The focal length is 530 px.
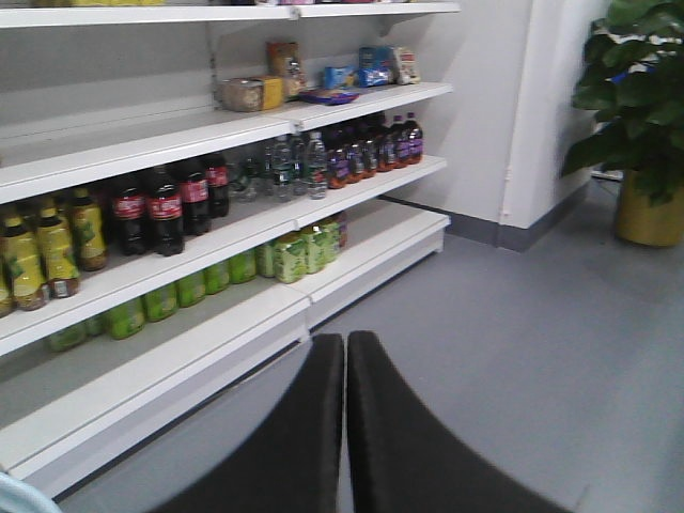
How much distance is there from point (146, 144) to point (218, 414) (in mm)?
739

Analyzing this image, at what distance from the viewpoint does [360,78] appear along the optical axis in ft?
7.00

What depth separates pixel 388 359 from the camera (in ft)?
0.33

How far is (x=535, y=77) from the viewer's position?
2.07 meters

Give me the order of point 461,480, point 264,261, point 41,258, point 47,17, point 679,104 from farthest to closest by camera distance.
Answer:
1. point 679,104
2. point 264,261
3. point 41,258
4. point 47,17
5. point 461,480

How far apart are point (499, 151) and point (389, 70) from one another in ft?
1.92

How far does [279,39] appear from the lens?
1856mm

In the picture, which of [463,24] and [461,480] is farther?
[463,24]

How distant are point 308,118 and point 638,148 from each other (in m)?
1.44

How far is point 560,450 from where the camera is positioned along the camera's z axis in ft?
4.35

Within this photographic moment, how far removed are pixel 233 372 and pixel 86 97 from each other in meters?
0.84

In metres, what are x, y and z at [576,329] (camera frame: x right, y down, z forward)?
(0.805, 0.306, 1.803)

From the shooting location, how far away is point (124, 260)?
136.3cm

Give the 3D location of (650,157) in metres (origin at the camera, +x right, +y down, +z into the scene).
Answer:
(1.295, -0.341, 2.217)

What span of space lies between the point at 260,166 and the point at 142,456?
3.055 ft

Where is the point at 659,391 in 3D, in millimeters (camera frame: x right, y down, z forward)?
(916, 435, 1521)

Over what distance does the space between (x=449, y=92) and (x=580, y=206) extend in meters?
1.18

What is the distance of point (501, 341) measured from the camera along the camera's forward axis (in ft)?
5.72

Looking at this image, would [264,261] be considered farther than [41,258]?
Yes

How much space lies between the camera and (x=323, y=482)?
2.52 inches

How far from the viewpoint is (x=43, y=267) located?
3.864 feet

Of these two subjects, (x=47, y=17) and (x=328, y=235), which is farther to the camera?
(x=328, y=235)

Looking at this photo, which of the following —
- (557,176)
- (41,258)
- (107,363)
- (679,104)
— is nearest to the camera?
(41,258)
